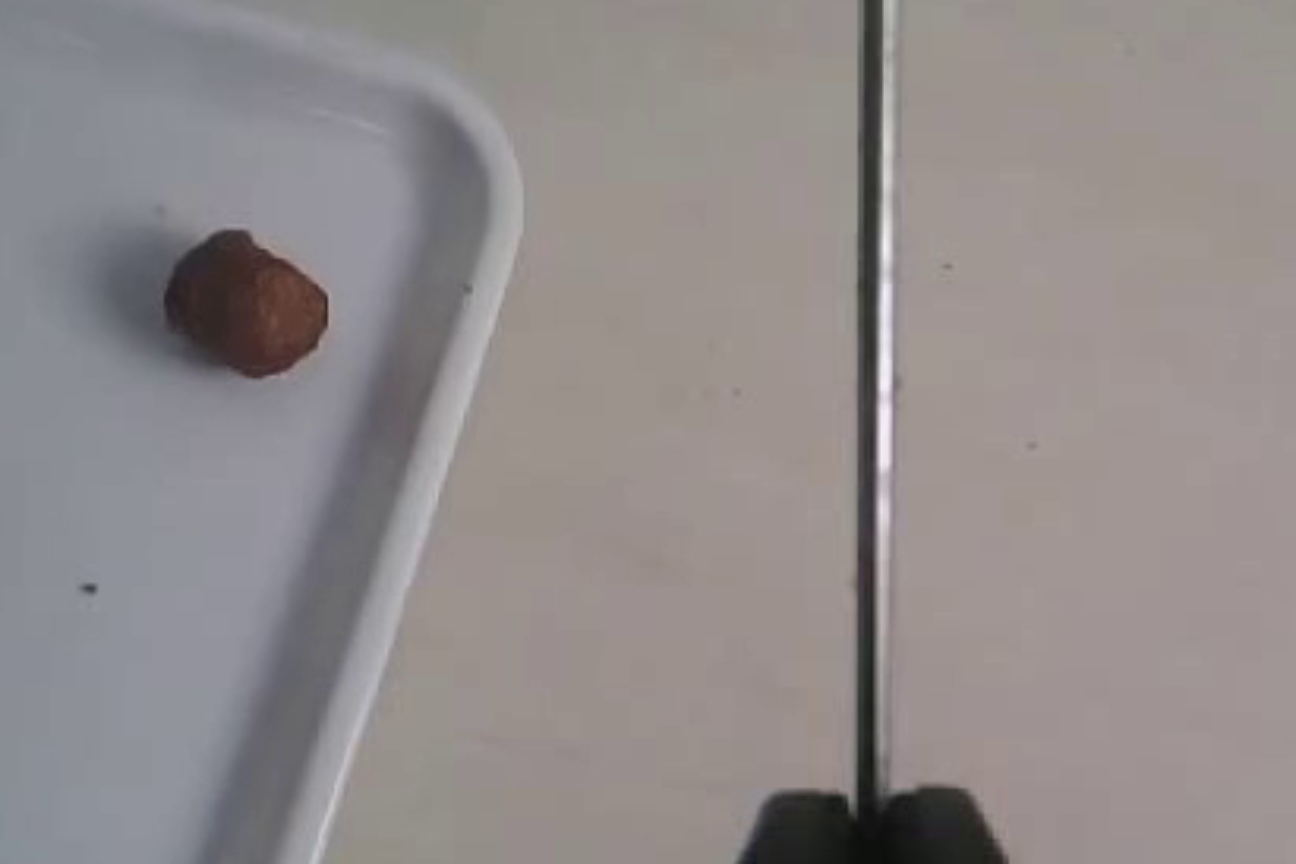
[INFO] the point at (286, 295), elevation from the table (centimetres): 2
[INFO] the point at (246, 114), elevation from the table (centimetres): 0
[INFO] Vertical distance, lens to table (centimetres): 28
